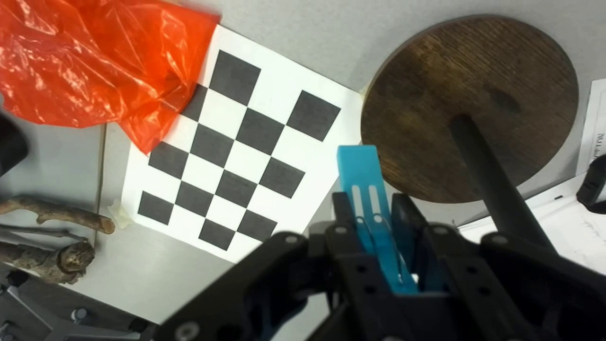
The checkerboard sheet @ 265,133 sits 0.345 m from the camera.
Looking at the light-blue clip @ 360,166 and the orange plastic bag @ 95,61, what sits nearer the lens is the light-blue clip.
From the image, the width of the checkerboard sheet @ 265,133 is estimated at 0.174 m.
